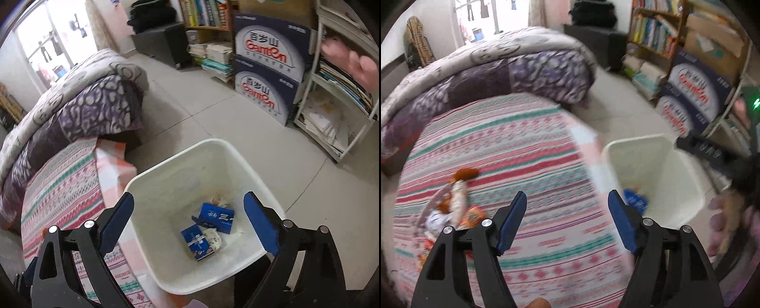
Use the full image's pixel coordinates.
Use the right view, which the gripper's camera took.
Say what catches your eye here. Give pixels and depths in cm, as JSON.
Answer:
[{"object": "bin", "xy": [677, 166], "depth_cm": 30.8}, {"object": "striped tablecloth", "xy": [513, 147], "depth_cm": 29.6}]

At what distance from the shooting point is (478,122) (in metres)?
0.335

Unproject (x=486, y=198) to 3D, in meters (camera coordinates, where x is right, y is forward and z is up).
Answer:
(-0.151, 0.233, -0.076)

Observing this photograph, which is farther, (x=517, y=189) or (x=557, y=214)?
(x=517, y=189)

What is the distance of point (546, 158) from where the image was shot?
0.280 m

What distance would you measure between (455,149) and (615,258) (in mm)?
416

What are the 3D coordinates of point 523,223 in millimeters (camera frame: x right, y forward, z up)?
(-72, 213, -108)

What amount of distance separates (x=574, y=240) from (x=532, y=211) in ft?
0.273

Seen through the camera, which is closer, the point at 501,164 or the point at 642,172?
the point at 501,164

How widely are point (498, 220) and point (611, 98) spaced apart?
0.954 meters

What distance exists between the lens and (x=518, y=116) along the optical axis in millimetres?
345

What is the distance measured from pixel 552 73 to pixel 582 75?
11.5 centimetres

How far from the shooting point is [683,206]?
277mm

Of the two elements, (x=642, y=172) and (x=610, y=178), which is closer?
(x=610, y=178)

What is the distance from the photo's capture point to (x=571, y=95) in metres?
0.470

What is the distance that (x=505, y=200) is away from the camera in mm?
233

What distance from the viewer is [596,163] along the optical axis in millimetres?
276

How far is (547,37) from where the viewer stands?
0.464 metres
